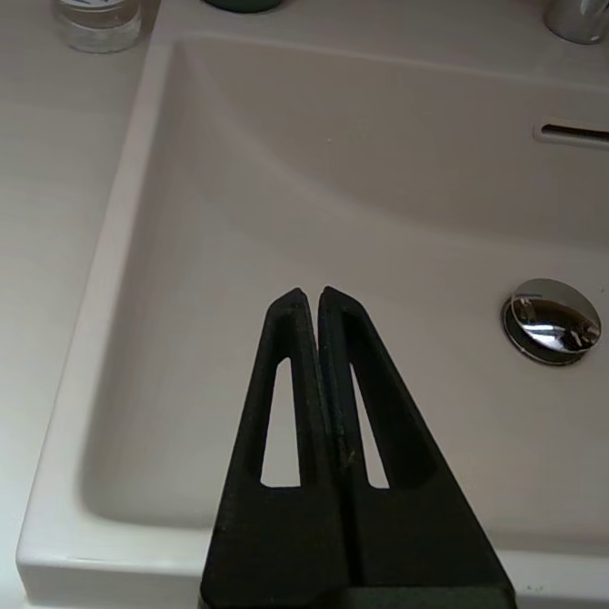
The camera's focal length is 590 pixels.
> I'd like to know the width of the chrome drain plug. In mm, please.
about 66 mm
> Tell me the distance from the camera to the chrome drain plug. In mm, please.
about 434 mm
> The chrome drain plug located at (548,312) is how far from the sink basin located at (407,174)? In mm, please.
about 147 mm
